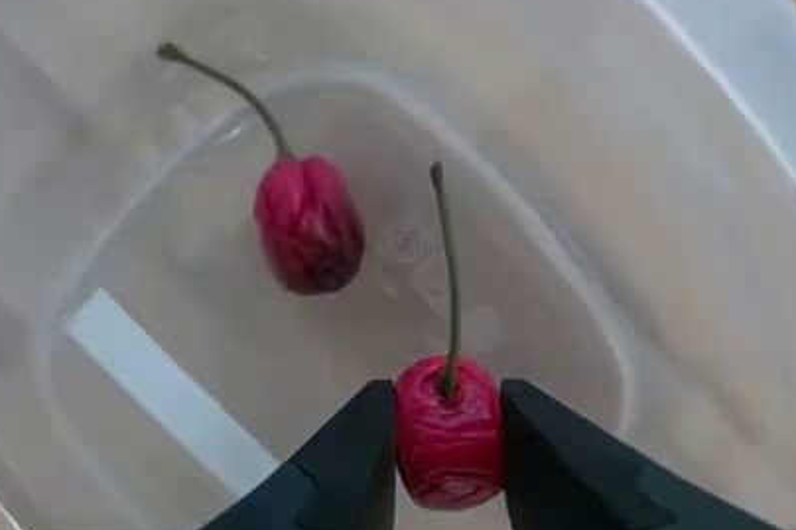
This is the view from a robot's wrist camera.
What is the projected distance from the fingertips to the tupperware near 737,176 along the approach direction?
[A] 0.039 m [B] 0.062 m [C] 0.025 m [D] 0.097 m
[C] 0.025 m
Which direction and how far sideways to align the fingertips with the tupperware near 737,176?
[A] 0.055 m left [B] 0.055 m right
[B] 0.055 m right
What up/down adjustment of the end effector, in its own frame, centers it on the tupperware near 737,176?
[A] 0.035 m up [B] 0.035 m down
[A] 0.035 m up
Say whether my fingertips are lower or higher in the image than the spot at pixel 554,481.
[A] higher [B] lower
[A] higher
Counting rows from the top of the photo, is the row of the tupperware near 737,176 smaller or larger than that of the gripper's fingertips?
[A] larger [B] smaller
[B] smaller
